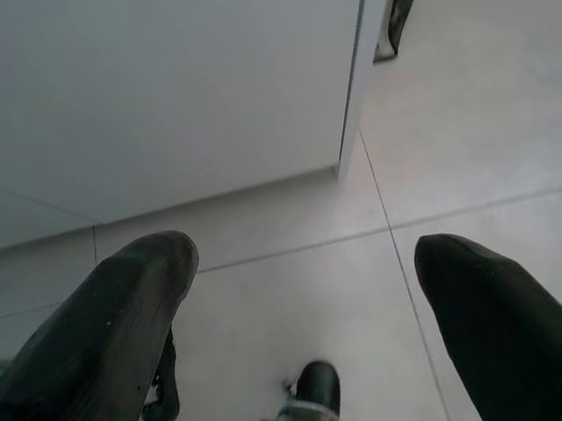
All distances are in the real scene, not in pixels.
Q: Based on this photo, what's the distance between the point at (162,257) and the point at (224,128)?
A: around 38.1 cm
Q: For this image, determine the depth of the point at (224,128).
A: around 44.4 cm
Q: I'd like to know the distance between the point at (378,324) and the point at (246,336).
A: around 22.7 cm
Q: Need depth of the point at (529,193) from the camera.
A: around 60.6 cm
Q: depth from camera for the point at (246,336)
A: around 62.2 cm
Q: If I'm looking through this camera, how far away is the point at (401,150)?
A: around 64.5 cm
